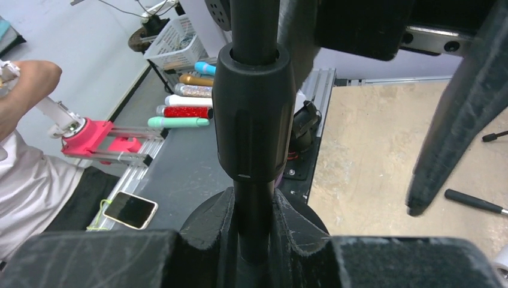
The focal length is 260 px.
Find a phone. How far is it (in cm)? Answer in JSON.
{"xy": [131, 210], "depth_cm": 70.4}
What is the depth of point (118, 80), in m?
2.64
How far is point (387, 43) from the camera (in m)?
0.13
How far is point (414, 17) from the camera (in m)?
0.13
